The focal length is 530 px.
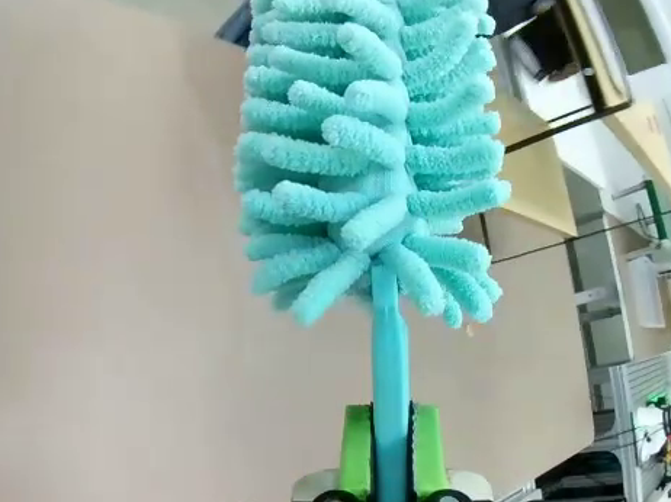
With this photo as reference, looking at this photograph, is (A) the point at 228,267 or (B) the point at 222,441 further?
(A) the point at 228,267

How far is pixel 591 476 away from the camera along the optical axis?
2.240 m

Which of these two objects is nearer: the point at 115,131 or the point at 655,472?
the point at 115,131

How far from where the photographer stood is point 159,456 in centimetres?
39.9

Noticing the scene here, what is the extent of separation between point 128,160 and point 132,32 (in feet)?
0.482

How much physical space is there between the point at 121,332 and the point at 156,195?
0.132 metres

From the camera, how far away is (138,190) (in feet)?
1.485

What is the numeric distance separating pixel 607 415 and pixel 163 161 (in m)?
2.385

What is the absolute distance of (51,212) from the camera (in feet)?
1.281

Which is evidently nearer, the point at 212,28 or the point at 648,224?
the point at 212,28

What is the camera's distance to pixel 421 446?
0.388 ft

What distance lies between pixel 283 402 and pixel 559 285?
78.9 centimetres

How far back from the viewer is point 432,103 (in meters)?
0.127

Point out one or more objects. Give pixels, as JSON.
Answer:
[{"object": "fluffy duster", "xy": [368, 125]}]

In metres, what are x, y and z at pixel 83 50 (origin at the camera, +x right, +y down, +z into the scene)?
(-0.240, -0.195, 0.440)

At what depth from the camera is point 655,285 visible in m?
2.045

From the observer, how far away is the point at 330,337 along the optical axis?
1.867 feet

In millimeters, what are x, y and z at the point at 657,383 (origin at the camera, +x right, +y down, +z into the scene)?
(1559, 622, 2164)
